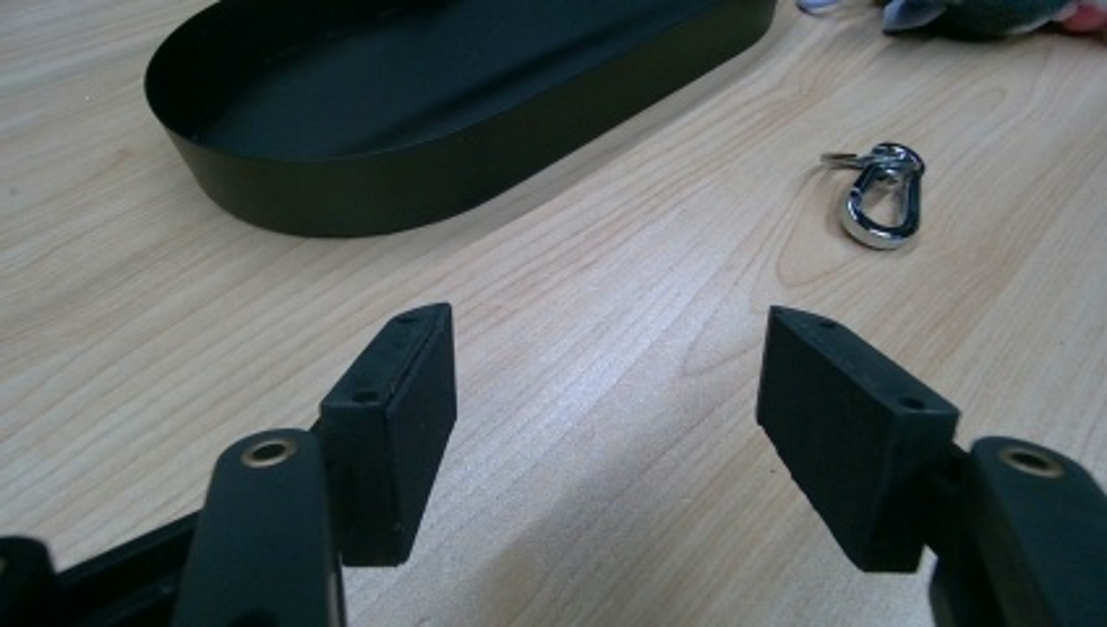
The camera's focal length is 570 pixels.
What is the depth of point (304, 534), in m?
0.06
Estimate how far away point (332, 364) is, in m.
0.16
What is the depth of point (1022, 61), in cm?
24.2
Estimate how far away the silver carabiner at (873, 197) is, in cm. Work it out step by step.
Actual size: about 2.6 cm
Opposite edges: (843, 204), (920, 188)
Size in pixels = sqrt((920 - 843)^2 + (204 - 188)^2) = 79 px
Distance = focal length * actual size / size in pixels = 570 * 2.6 / 79 = 18.8 cm
